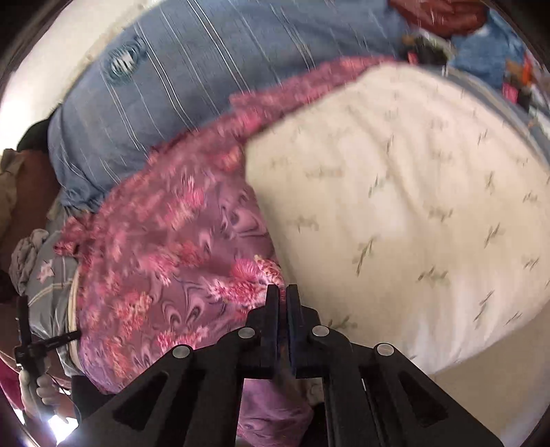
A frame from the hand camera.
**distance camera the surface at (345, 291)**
12 centimeters

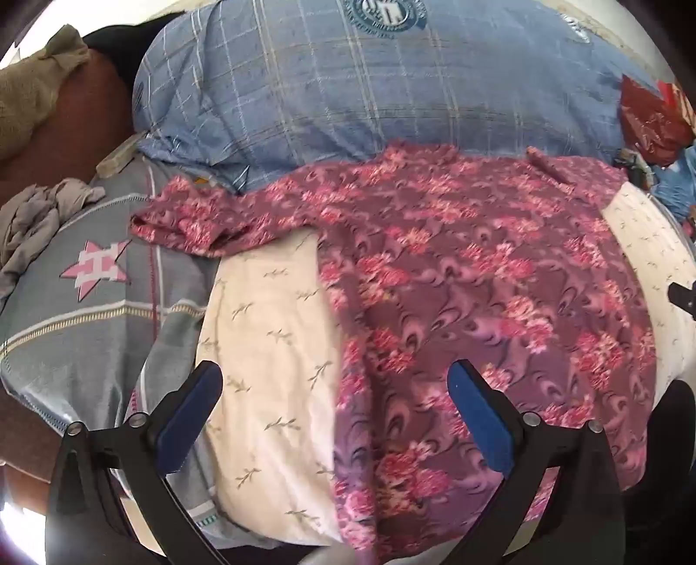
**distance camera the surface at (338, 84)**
37 centimeters

